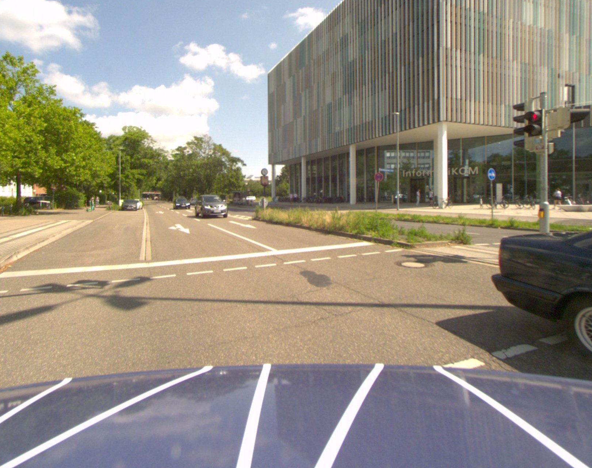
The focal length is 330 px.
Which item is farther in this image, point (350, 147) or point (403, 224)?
point (350, 147)

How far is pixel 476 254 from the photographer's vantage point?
4032mm

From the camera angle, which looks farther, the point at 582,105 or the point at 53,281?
the point at 582,105

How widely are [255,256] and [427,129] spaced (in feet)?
104

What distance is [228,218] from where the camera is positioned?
77.2ft

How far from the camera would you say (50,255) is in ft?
29.6

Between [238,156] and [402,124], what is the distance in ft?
153

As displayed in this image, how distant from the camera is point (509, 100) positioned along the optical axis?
34.0 m

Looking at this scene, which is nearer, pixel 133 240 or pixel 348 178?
pixel 133 240

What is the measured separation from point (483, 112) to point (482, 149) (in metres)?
8.54

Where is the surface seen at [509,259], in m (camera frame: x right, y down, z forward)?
(2.19, 0.24, 3.71)

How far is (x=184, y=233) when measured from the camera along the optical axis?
48.4ft

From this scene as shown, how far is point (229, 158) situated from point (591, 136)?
201 feet

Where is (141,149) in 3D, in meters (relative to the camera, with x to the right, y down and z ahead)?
(-33.04, -17.94, 66.66)

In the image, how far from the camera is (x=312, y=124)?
173 feet

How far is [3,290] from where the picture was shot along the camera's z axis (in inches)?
236

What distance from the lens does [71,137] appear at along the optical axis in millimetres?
25250

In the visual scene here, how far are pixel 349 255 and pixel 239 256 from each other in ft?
9.82

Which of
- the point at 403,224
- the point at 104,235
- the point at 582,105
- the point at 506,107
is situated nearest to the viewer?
the point at 104,235

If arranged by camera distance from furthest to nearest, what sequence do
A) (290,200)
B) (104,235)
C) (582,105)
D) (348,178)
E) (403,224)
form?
(290,200)
(348,178)
(582,105)
(403,224)
(104,235)

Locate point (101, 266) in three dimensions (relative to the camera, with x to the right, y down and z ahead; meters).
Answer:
(-4.85, 0.81, 7.98)

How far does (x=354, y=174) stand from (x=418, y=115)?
12.8 metres

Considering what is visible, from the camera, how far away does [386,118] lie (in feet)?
123
